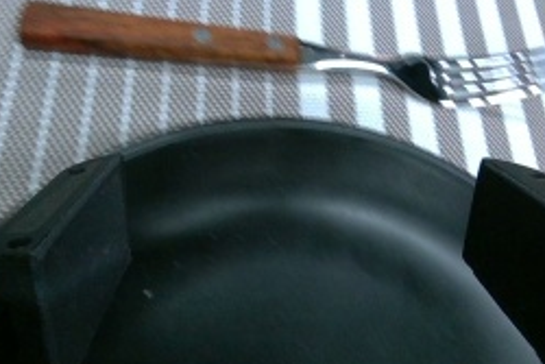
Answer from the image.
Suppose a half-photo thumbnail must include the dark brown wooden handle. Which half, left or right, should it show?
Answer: left
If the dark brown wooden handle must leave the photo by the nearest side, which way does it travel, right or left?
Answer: left
